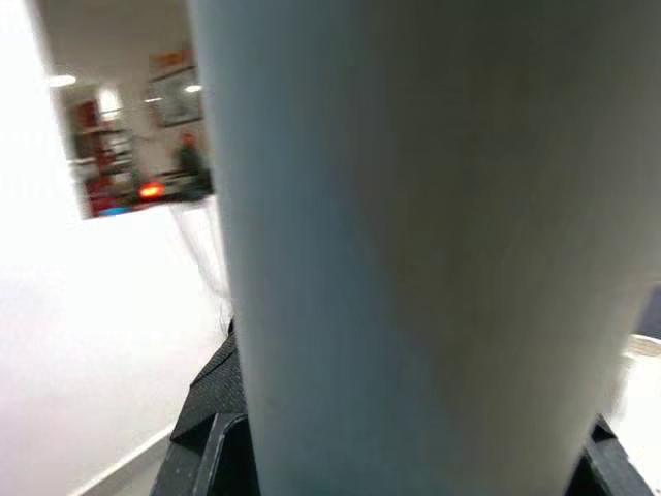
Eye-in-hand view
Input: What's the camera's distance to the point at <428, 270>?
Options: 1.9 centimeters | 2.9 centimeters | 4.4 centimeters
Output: 4.4 centimeters
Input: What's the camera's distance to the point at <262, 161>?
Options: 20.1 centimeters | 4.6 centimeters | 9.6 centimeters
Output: 4.6 centimeters
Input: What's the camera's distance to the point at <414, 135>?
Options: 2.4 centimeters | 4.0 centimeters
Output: 4.0 centimeters
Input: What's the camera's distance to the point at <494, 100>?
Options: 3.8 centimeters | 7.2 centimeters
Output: 3.8 centimeters
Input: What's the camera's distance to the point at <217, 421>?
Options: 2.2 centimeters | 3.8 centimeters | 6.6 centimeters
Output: 6.6 centimeters
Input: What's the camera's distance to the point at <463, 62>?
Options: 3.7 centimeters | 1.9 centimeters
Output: 3.7 centimeters
